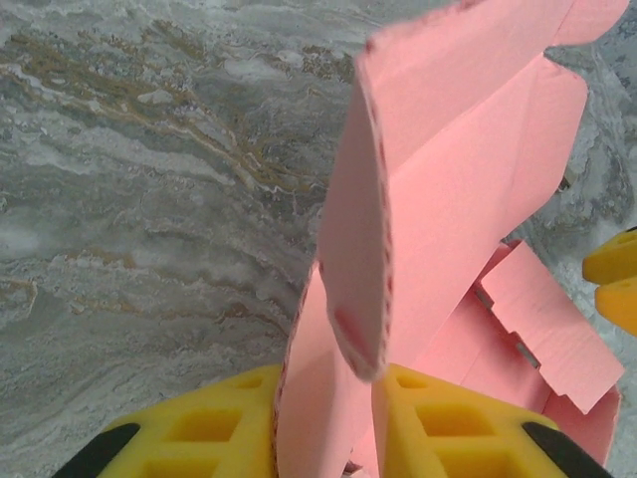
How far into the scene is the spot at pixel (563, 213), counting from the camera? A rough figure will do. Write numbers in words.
Thirty-four centimetres
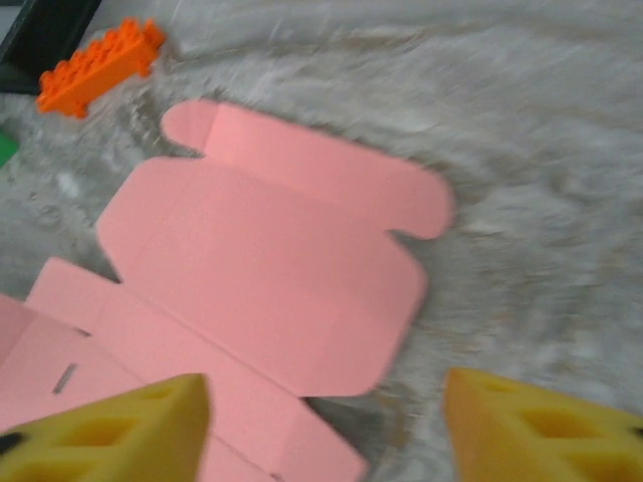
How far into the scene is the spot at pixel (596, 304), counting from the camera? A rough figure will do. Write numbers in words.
Eighteen centimetres
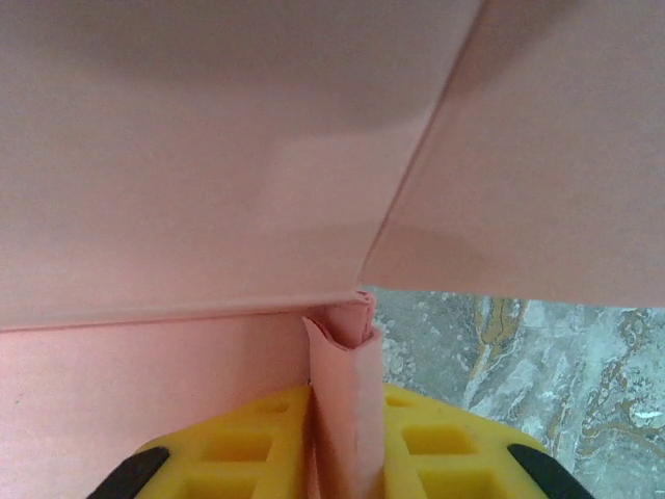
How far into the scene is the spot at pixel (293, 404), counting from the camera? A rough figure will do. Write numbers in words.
Eight centimetres
